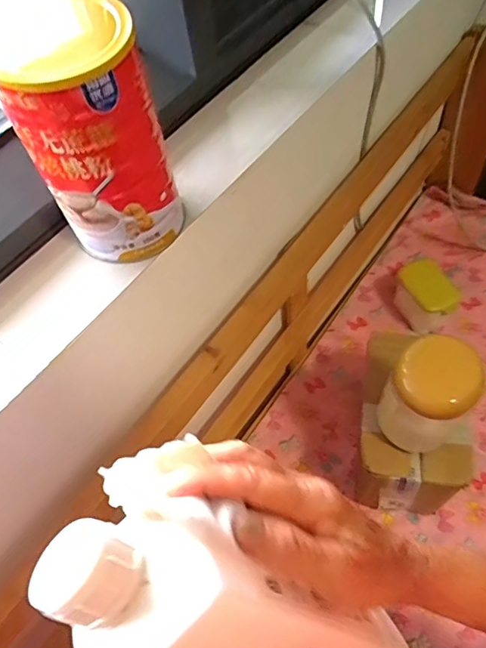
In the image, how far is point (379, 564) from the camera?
228 mm

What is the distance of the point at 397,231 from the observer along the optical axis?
102.7cm

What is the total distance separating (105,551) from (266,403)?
0.67 meters

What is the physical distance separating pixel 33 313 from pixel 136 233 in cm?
12.9

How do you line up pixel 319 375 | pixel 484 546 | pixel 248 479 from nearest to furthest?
1. pixel 248 479
2. pixel 484 546
3. pixel 319 375

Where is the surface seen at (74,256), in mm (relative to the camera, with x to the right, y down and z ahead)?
(-151, -57, 488)

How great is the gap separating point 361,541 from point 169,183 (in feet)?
1.11

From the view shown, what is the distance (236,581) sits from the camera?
7.79 inches

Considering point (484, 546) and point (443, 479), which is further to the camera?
point (484, 546)

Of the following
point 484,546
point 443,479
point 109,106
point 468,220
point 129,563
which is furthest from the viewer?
point 468,220

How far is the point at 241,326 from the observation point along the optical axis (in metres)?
0.57

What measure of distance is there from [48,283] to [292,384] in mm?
470

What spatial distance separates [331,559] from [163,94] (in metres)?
0.52

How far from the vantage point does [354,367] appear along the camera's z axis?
2.792 feet

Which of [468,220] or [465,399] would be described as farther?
[468,220]

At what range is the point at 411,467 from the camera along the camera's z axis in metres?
0.60

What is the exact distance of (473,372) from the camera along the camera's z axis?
0.52m

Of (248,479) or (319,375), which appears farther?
(319,375)

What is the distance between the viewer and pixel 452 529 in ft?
2.29

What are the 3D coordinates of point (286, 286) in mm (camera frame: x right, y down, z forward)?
(53, -42, 610)

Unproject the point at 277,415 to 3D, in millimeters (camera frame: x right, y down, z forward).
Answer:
(59, 158, 827)

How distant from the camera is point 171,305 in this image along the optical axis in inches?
34.75

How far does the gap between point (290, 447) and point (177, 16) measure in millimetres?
577
